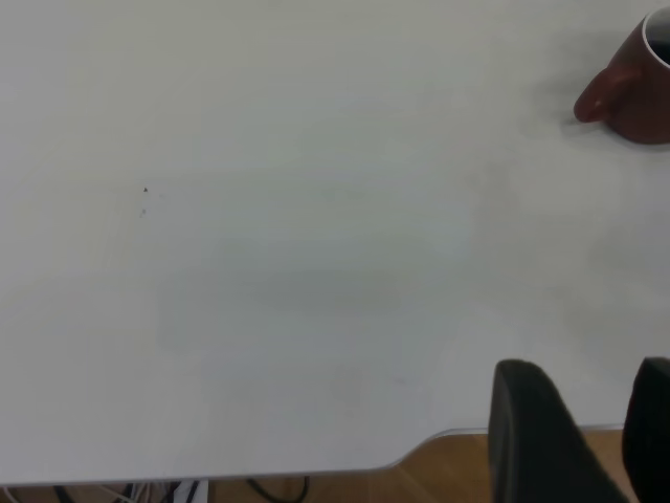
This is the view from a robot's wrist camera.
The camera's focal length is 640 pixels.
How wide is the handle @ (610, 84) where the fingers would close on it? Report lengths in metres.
about 0.028 metres
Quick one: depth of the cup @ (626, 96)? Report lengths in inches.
about 21.2 inches
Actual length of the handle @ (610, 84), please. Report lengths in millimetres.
about 58 millimetres
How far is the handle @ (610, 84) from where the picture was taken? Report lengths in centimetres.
about 52.2 centimetres
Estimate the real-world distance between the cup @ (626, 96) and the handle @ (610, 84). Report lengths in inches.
about 1.0 inches
